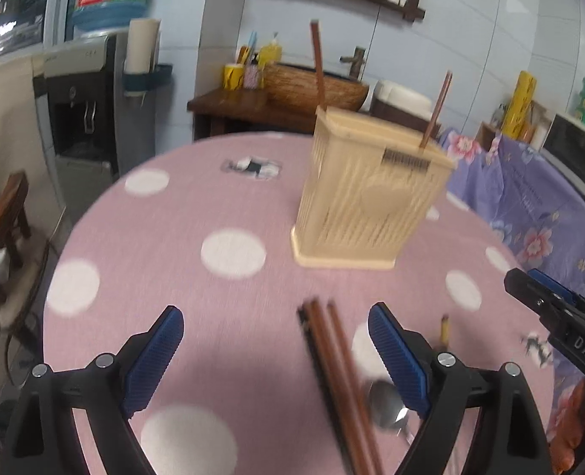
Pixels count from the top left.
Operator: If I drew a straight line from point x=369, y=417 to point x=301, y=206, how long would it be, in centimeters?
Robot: 22.6 centimeters
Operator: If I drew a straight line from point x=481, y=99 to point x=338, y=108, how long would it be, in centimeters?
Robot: 90.2 centimeters
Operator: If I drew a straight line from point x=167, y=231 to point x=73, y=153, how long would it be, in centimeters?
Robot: 77.3 centimeters
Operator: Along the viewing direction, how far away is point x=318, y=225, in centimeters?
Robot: 25.8 centimeters
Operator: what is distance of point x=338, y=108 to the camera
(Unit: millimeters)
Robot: 775 millimeters
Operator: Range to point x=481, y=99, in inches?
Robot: 37.2 inches
